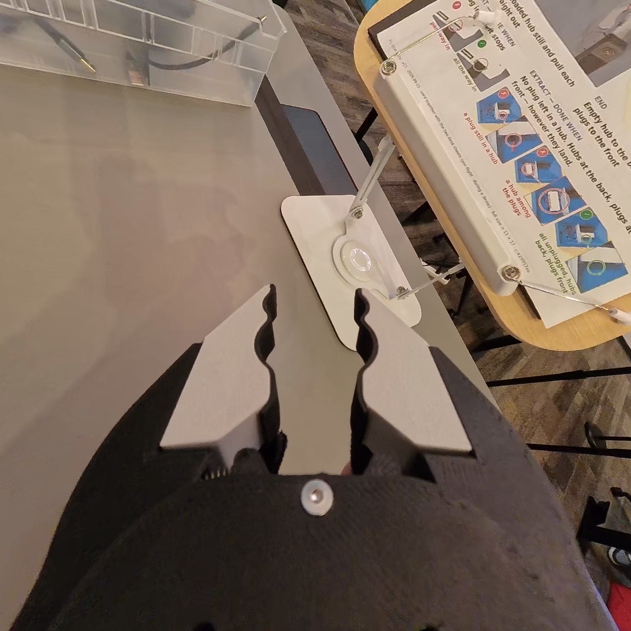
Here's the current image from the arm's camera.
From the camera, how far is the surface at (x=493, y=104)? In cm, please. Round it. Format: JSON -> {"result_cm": 21}
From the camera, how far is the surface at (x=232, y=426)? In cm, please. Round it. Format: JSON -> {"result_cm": 7}
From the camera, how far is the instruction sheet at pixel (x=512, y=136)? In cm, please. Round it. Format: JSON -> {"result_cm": 21}
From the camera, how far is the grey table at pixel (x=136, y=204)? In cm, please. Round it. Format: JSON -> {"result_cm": 26}
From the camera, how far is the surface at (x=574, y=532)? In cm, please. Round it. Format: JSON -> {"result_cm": 165}
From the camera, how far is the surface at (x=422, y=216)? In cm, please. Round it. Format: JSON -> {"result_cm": 205}
